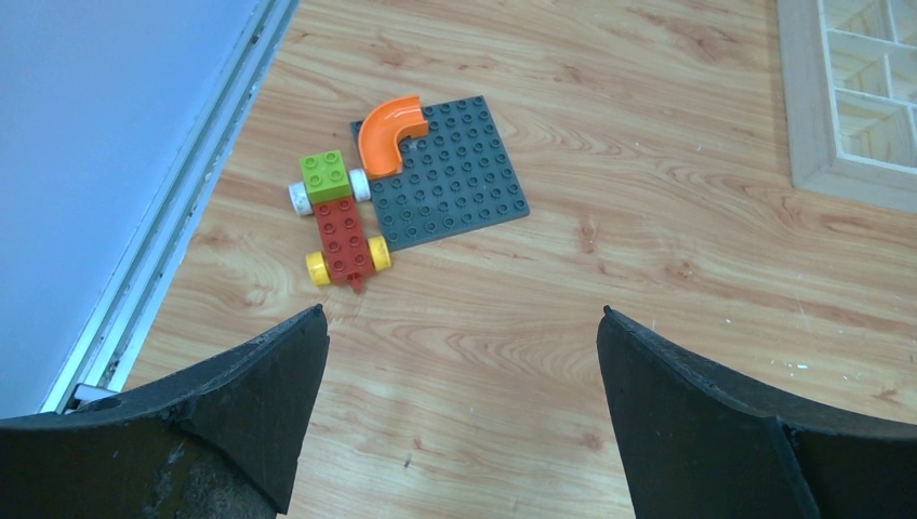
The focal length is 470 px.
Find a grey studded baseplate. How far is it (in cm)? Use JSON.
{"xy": [453, 195], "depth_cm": 40.4}
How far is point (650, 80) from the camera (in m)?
0.483
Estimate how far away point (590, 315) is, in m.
0.389
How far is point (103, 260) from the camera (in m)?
0.390
